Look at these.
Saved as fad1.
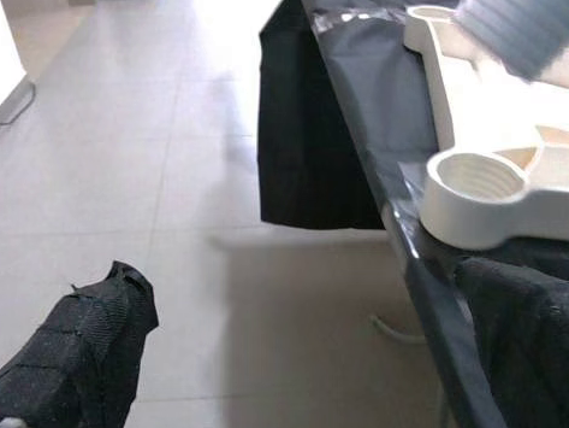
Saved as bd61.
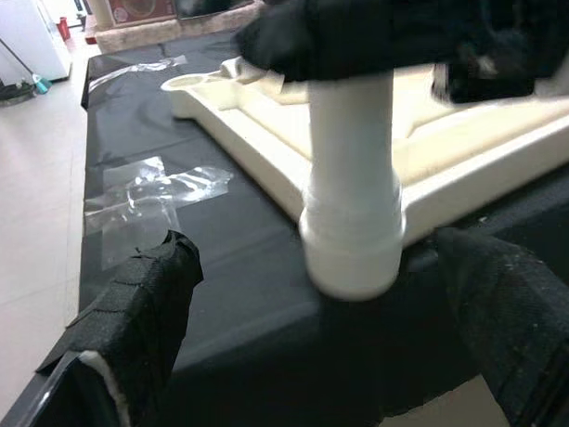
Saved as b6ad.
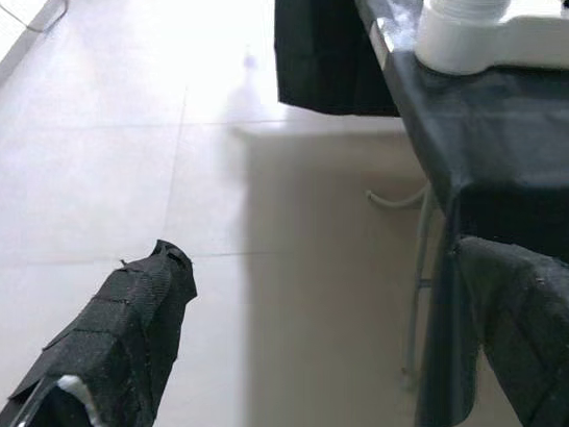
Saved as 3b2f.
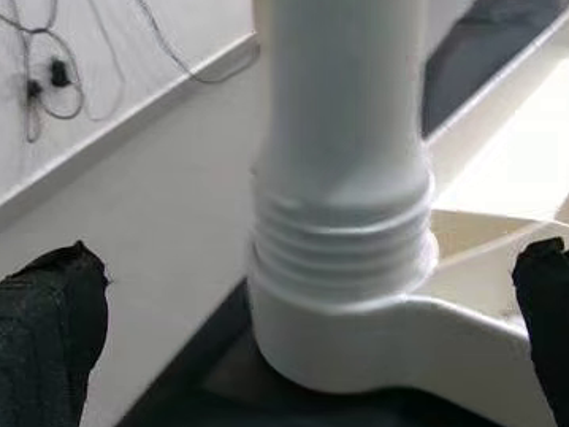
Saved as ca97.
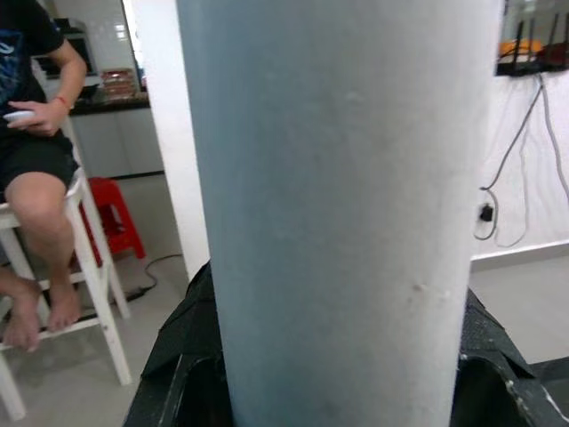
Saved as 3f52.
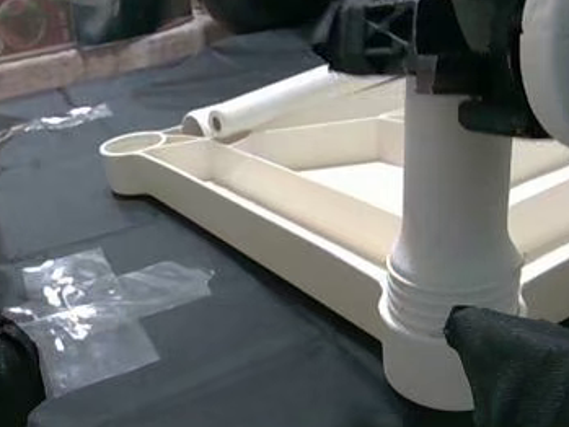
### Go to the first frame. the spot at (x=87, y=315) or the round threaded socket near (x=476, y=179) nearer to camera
The spot at (x=87, y=315).

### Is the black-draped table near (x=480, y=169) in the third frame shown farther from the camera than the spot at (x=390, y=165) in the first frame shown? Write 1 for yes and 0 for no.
0

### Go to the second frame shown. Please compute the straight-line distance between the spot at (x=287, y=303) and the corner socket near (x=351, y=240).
Approx. 5.8 cm.

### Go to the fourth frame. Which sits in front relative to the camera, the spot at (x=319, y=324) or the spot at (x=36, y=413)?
The spot at (x=36, y=413).

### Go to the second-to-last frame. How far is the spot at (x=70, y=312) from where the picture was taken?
Approx. 105.6 cm.

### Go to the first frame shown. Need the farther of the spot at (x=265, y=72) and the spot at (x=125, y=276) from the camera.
The spot at (x=265, y=72).

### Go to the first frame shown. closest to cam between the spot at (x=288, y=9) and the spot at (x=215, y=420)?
The spot at (x=288, y=9).

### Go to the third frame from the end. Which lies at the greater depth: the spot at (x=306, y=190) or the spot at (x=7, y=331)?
The spot at (x=306, y=190).

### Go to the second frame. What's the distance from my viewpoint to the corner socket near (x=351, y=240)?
Approx. 18.7 cm.

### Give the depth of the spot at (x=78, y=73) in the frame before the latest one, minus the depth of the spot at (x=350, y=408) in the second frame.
82.4 cm.

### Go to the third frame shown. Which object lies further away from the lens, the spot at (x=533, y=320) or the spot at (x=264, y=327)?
The spot at (x=264, y=327).

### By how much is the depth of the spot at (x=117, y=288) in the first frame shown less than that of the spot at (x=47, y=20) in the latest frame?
116.8 cm.

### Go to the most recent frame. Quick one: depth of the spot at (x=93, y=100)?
Approx. 86.9 cm.

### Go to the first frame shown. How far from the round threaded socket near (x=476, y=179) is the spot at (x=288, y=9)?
Approx. 54.5 cm.

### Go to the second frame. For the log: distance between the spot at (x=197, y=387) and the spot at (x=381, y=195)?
Approx. 13.6 cm.

